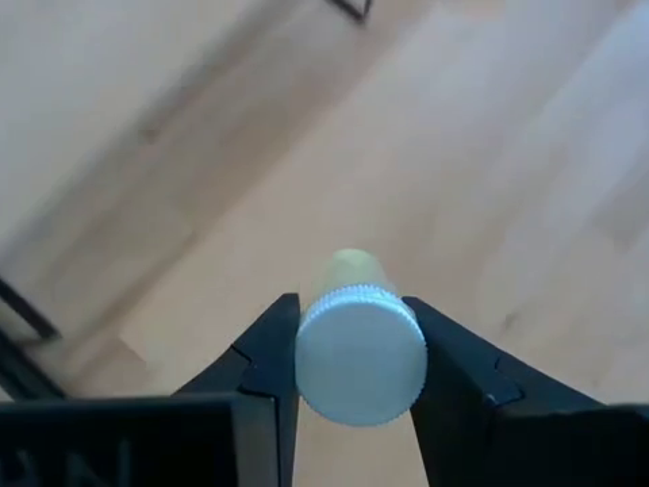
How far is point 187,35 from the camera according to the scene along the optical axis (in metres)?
0.242

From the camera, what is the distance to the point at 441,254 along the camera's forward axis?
382 mm

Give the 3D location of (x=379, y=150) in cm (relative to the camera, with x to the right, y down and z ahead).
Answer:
(4.9, -8.3, 39.4)

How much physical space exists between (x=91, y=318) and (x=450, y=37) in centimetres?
40.9

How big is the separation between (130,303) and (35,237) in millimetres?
98

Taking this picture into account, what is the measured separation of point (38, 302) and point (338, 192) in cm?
26.5

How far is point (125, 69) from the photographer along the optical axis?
0.235 m

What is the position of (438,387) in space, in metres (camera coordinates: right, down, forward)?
(0.022, 0.027, 0.083)

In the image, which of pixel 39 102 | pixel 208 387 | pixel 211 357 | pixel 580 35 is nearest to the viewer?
pixel 208 387

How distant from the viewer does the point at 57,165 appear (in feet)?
0.734

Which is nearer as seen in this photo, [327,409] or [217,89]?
[327,409]

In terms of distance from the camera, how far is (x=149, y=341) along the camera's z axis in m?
0.352

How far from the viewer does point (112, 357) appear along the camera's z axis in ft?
1.139

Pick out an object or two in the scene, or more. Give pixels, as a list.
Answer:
- pale yellow medicine bottle [349,268]

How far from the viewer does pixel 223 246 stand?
0.369 metres

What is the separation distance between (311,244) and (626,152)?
0.309 m

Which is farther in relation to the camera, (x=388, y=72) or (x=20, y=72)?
(x=388, y=72)

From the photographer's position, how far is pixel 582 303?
385 mm
